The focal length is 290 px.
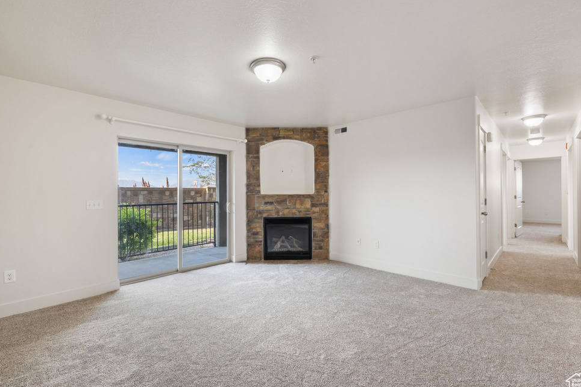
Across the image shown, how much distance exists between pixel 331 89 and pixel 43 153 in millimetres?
3234

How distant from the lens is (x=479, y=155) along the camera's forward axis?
3733mm

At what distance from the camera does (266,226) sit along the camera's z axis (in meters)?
5.17

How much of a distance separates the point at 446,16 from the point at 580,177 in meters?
3.86

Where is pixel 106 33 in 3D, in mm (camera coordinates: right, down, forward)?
(-1365, -1187, 2110)

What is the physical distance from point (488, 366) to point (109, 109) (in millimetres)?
4510

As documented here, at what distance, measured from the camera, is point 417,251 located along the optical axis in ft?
13.6

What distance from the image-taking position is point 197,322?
2687 mm

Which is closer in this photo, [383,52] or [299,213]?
[383,52]

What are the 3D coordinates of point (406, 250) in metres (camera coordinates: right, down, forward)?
(1.68, 0.83, 4.26)

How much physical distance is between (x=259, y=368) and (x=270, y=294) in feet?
4.73

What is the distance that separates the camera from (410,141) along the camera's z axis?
4.19m

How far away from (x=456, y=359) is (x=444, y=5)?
240 cm

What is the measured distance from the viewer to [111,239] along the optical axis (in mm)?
3587

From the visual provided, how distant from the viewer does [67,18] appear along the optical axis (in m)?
1.93

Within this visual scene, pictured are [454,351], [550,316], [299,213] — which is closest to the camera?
[454,351]

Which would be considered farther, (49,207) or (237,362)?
(49,207)

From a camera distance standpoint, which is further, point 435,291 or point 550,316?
point 435,291

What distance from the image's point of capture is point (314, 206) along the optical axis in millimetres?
5246

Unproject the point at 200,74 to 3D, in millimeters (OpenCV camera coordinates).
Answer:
(-904, -1187, 2871)

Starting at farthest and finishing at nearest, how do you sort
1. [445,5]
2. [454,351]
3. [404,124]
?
[404,124] > [454,351] > [445,5]

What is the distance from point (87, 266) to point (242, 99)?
2.75 metres

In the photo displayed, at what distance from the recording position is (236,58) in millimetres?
2532
